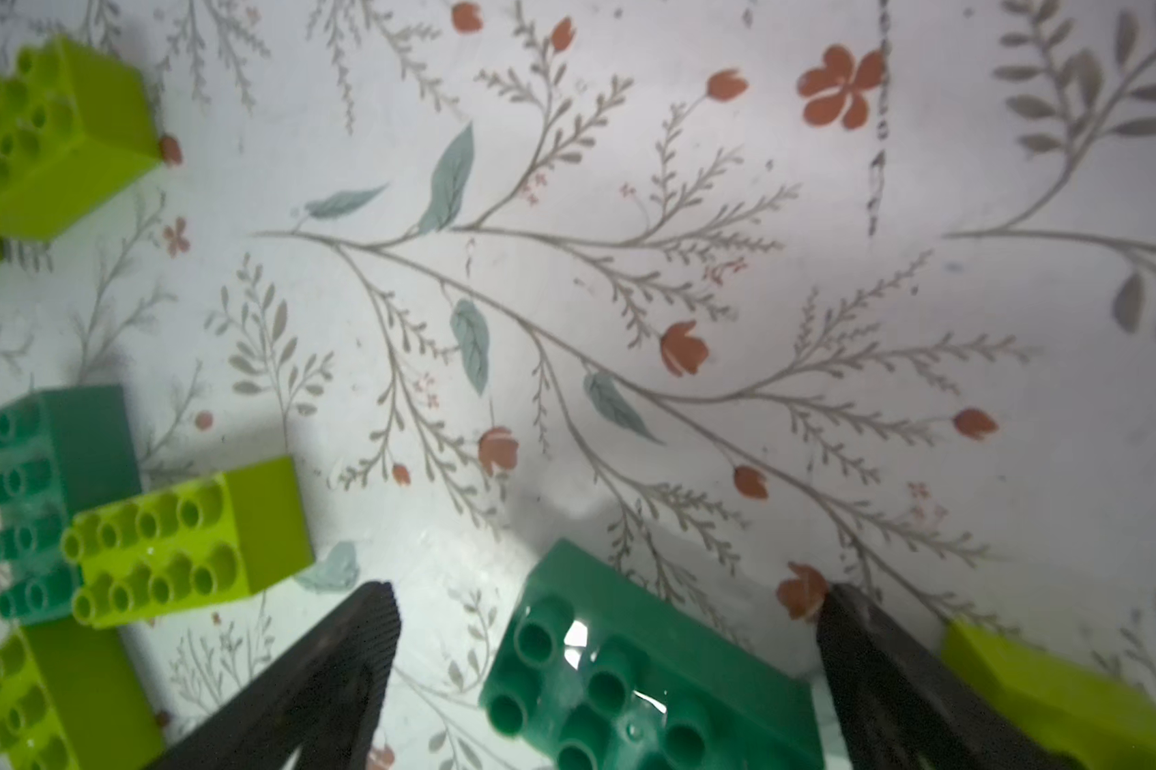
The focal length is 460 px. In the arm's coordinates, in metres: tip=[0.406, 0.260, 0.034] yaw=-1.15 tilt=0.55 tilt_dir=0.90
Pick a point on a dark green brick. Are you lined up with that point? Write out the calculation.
Dark green brick: pixel (640, 680)
Where the gripper would land: (611, 613)
Gap right in the picture: about 0.007 m
Gap up in the picture: about -0.010 m
Picture right, in the arm's axes = (cos(yaw), sin(yaw)) = (cos(-1.15), sin(-1.15)) = (0.408, -0.913)
Picture up, in the arm's axes = (-sin(yaw), cos(yaw)) = (0.913, 0.408)
Move = gap right * picture right + gap up * picture up = 0.007 * (0.408, -0.913) + (-0.010) * (0.913, 0.408) = (-0.006, -0.010) m
Goal = tip + move = (0.406, 0.260) + (-0.006, -0.010) = (0.400, 0.250) m
Length of the move = sqrt((-0.006)^2 + (-0.010)^2) = 0.012 m
Lined up (within 0.02 m)? 0.012 < 0.02, so yes
